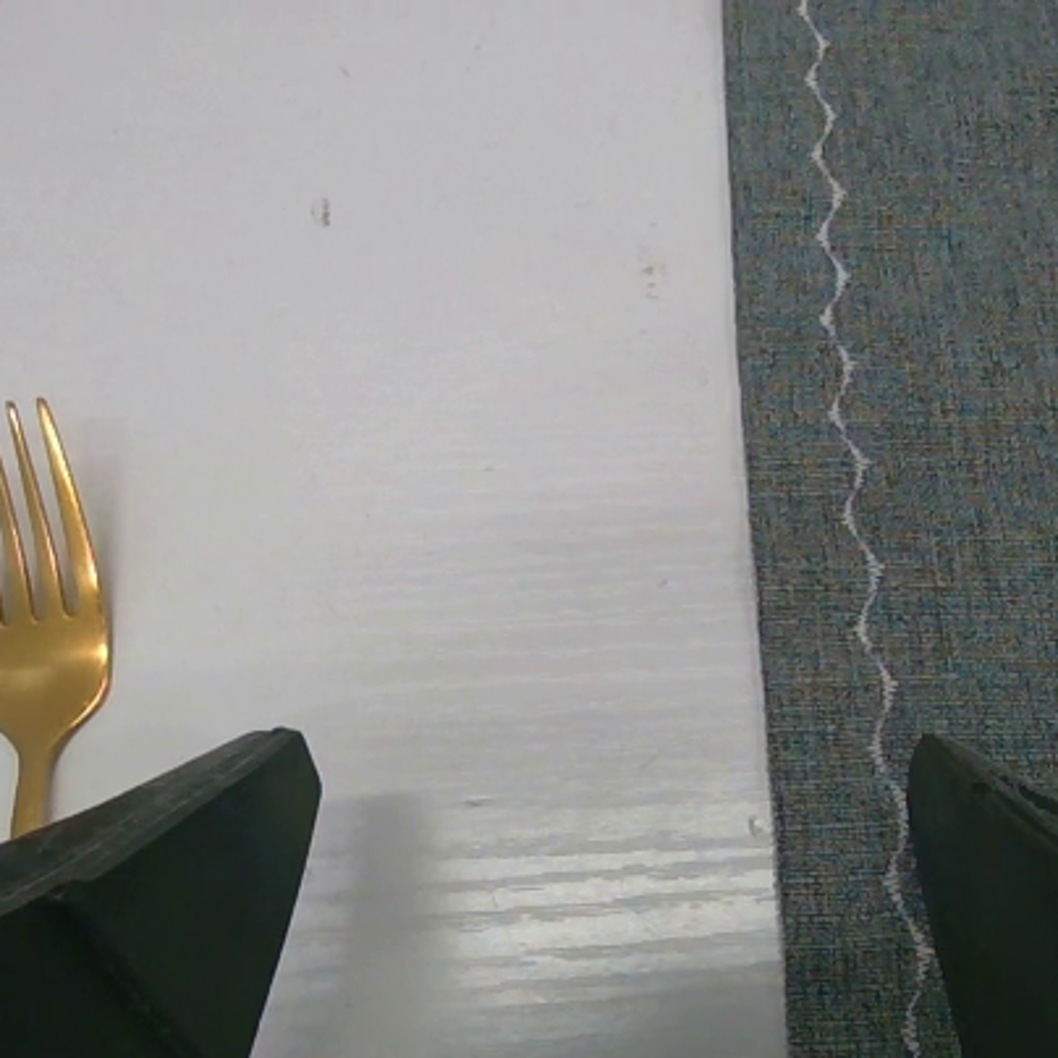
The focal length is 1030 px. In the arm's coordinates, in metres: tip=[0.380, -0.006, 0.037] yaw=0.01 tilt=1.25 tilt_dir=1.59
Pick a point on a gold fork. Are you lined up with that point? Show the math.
Gold fork: at (45, 648)
Where the gripper would land if it went straight down: (617, 796)
Offset right in the image ≈ -0.106 m
Offset up in the image ≈ 0.025 m
Image right, in the arm's axes = (cos(yaw), sin(yaw)) = (cos(0.01), sin(0.01)) = (1.000, 0.010)
Image up, in the arm's axes = (-sin(yaw), cos(yaw)) = (-0.010, 1.000)
Move = offset right × image right + offset up × image up = -0.106 × (1.000, 0.010) + 0.025 × (-0.010, 1.000) = (-0.106, 0.024) m
Goal = tip + move = (0.380, -0.006) + (-0.106, 0.024) = (0.274, 0.018) m
Length of the move = √((-0.106)² + 0.024²) = 0.109 m
Lined up (within 0.02 m)? 0.109 ≥ 0.02, so no
